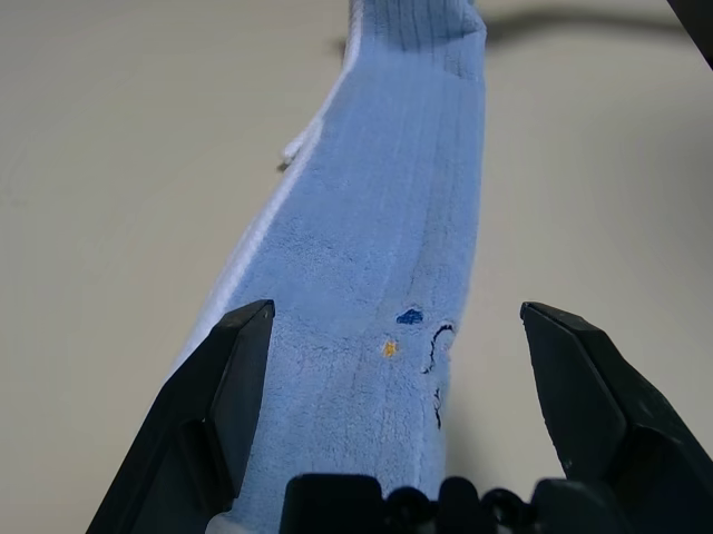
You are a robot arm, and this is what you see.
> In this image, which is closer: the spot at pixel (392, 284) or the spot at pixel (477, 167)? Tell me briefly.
The spot at pixel (392, 284), it seems.
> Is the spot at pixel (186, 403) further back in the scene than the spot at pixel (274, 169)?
No
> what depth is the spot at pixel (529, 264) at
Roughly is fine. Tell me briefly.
Roughly 0.22 m from the viewpoint.
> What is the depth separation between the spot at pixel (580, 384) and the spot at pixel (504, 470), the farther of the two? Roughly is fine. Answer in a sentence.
Depth difference is 0.07 m.
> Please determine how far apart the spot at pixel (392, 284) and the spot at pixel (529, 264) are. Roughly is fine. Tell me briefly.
Looks like 0.07 m.
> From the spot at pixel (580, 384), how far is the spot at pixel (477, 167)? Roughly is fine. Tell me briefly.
About 0.20 m.
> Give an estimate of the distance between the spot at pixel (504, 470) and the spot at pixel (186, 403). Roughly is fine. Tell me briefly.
About 0.13 m apart.
